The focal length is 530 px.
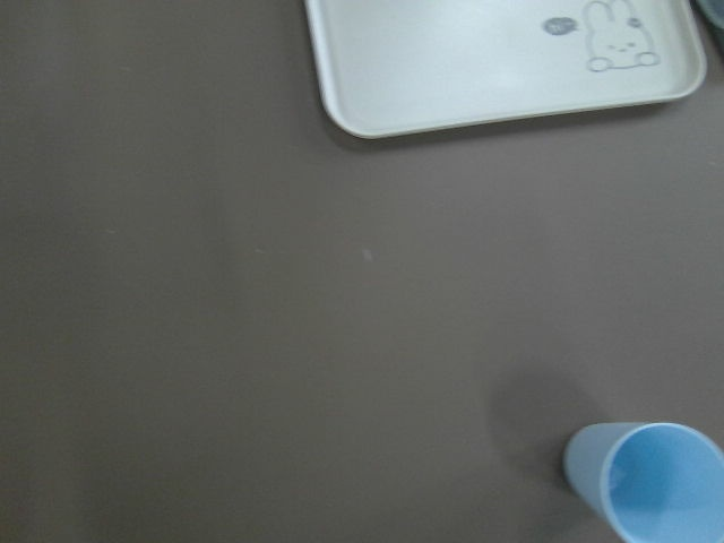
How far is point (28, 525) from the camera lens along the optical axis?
359mm

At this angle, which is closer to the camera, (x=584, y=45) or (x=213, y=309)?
(x=213, y=309)

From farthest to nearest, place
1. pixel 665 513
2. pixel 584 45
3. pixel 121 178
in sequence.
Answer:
pixel 584 45 > pixel 121 178 > pixel 665 513

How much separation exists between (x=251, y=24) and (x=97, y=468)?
1.168 ft

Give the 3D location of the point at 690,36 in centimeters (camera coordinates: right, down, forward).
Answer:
(26.8, -19.5, 42.8)

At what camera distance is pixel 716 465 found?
0.985ft

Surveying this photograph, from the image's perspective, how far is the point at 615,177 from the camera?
0.411 metres

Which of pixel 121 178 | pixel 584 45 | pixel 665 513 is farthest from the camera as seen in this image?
pixel 584 45

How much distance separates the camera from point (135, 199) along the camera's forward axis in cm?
39.8

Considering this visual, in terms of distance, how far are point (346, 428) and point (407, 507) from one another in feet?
0.224

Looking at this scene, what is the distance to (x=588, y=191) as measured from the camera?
0.408m

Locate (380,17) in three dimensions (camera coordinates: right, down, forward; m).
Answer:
(0.015, -0.209, 0.427)

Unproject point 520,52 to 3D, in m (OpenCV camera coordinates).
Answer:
(0.128, -0.180, 0.425)

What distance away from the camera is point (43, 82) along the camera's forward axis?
412 mm

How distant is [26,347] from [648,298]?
1.506ft

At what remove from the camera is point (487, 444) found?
37.5cm

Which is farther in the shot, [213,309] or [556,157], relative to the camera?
[556,157]

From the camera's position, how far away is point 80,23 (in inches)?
16.58

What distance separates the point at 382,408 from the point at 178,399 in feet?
0.479

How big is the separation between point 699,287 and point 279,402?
32.5 cm

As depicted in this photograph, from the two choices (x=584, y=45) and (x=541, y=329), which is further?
(x=584, y=45)

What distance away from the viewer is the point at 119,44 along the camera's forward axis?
1.375 feet

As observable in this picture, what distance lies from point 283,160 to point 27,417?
261 mm
